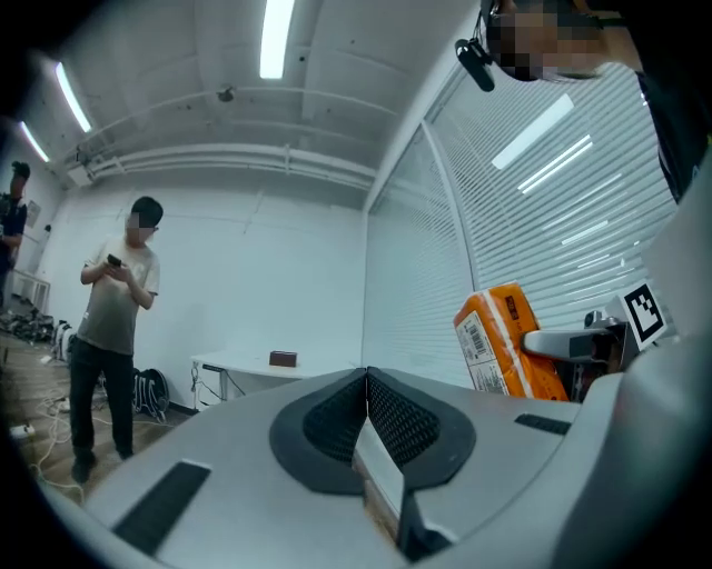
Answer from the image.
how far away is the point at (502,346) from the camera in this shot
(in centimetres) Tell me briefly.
I'd say 14.9 cm.
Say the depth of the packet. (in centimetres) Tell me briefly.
I'd say 15.2 cm.
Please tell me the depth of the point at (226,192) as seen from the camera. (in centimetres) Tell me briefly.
The point at (226,192) sits about 154.9 cm away.
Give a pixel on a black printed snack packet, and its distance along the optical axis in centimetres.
I can't spot any black printed snack packet.
